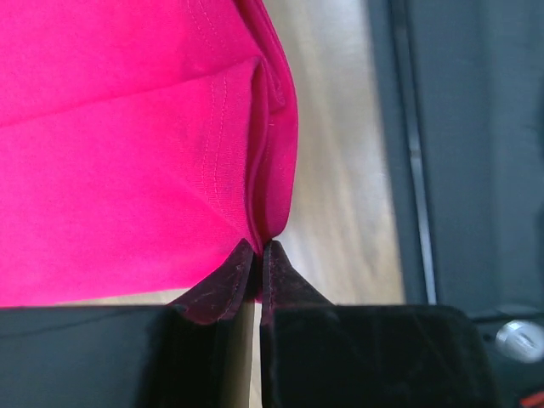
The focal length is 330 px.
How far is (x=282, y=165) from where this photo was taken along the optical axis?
0.19 metres

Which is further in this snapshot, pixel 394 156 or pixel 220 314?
pixel 394 156

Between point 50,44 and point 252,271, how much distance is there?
0.591 ft

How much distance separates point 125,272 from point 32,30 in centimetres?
14.7

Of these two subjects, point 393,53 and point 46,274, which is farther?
point 46,274

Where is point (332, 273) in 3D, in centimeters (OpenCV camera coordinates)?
(3.9, 4.3, 22.2)

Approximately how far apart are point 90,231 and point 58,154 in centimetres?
5.0

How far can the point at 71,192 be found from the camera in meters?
0.20

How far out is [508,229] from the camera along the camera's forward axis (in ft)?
0.66

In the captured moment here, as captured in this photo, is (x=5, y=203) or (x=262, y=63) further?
(x=5, y=203)

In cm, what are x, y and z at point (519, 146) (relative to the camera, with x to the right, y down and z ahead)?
(14.2, -3.6, 19.1)

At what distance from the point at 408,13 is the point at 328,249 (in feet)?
0.47

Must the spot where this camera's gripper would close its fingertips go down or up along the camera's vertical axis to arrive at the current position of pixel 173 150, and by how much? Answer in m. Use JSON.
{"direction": "up", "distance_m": 0.049}

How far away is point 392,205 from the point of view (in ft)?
0.68

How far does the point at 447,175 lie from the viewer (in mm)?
199

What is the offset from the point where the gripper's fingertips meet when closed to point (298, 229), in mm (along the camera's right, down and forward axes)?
(22, -3, 67)

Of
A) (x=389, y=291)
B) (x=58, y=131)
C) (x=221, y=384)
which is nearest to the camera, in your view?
(x=221, y=384)

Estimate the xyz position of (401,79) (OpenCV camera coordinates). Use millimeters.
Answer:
(73, -74, 189)

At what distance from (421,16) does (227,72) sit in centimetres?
11.1

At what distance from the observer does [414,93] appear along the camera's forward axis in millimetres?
191

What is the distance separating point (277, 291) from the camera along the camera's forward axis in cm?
8.6

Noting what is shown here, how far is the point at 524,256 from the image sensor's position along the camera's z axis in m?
0.20

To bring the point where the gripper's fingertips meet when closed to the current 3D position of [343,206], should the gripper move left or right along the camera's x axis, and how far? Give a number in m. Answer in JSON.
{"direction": "right", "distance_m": 0.050}

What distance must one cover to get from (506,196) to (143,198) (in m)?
0.22

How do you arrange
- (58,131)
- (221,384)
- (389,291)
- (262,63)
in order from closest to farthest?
(221,384)
(262,63)
(58,131)
(389,291)

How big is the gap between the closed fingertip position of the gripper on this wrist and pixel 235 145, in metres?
0.06

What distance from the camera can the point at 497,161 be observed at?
0.637 ft
